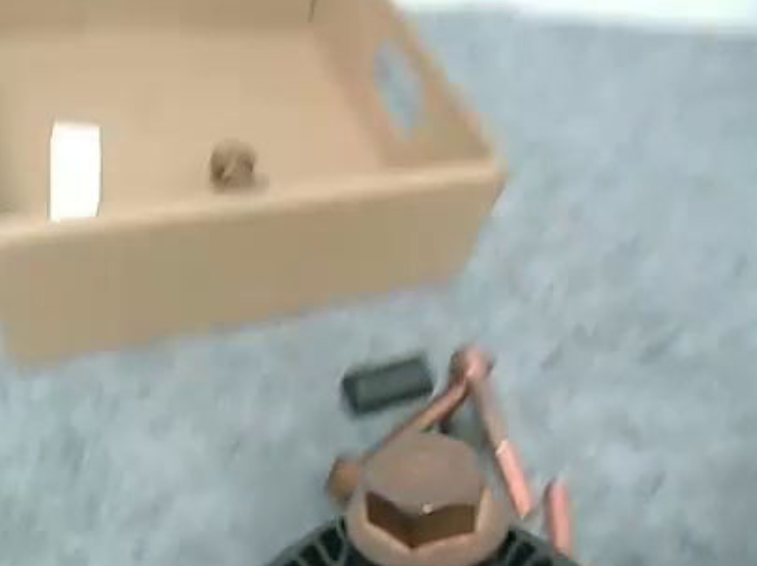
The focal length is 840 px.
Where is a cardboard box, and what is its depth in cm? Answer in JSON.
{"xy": [185, 43], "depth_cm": 42.1}
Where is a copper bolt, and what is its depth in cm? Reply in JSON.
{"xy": [434, 413], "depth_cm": 33.8}
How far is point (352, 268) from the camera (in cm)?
34.5
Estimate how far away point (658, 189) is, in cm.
49.1
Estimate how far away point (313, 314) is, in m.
0.36
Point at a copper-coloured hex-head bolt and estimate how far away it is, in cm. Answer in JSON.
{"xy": [471, 367], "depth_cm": 35.2}
